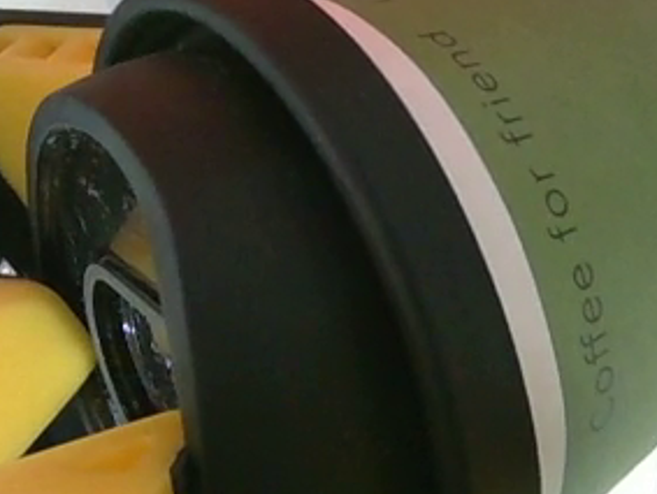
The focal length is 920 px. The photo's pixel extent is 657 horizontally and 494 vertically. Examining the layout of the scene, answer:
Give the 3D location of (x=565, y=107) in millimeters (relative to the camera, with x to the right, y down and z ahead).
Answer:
(26, -15, 98)

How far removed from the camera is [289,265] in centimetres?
8.2

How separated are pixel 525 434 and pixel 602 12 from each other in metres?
0.059

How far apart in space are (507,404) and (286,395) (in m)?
0.020

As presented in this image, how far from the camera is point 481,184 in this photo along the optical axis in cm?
8.8

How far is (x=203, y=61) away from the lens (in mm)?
95

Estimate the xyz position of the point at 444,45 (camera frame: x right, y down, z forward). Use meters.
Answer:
(0.013, -0.022, 0.098)

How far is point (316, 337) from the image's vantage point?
0.081 m

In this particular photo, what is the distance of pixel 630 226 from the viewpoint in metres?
0.097

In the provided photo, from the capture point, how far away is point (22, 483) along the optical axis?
0.081 metres

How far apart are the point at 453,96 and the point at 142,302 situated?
0.045 meters

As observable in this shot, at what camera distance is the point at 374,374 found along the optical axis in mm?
83

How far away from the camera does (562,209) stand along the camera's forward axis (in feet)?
0.302

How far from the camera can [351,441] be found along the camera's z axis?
0.269 feet

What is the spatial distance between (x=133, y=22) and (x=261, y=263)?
0.129 feet

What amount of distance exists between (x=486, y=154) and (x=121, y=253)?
0.160 feet

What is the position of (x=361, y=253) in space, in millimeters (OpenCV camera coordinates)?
(3, 0, 84)
